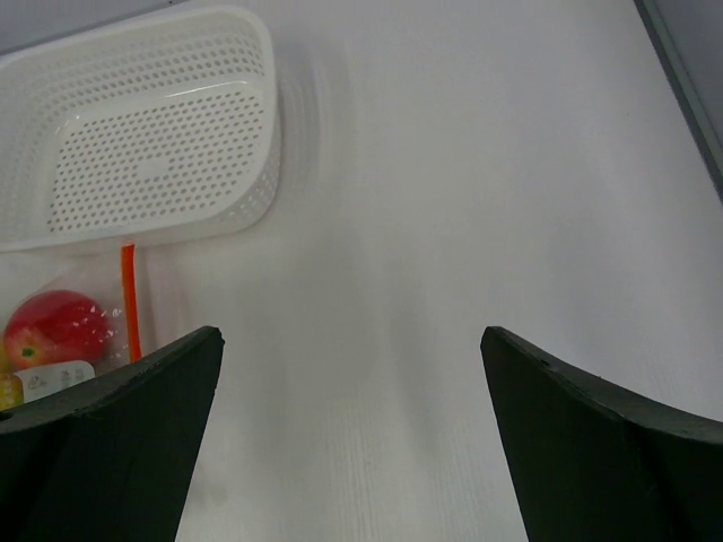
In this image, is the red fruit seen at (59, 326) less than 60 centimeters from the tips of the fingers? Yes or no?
Yes
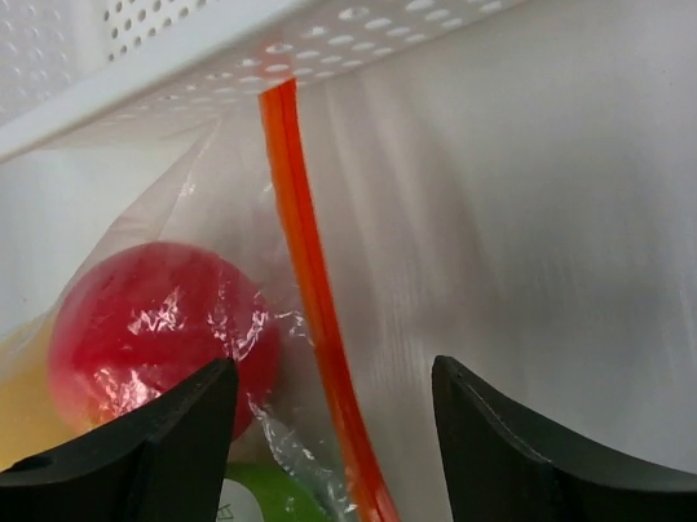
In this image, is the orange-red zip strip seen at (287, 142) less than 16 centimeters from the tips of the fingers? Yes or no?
Yes
